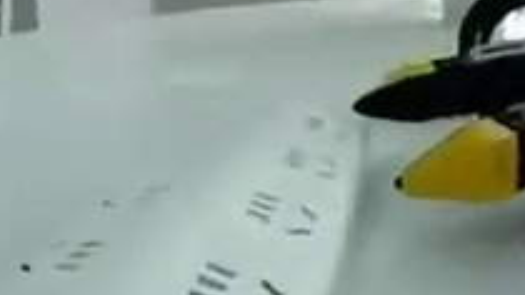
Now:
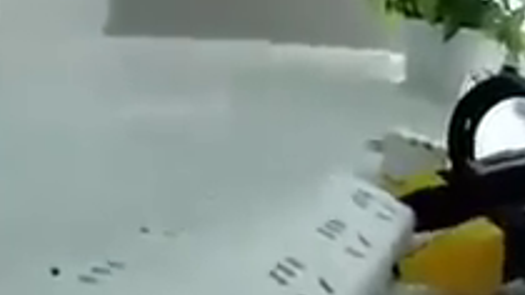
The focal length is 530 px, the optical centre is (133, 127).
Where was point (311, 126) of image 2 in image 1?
[339, 71]
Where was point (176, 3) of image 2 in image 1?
out of view
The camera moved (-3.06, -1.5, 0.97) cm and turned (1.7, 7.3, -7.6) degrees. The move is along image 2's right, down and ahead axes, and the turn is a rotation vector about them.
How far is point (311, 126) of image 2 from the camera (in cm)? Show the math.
Match in image 1: (339, 71)
Lens distortion: too large to triangulate
Estimated depth ≈ 47.5 cm
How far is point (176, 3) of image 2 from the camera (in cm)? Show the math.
Match in image 1: out of view, so can't triangulate
Estimated depth ≈ 314.0 cm
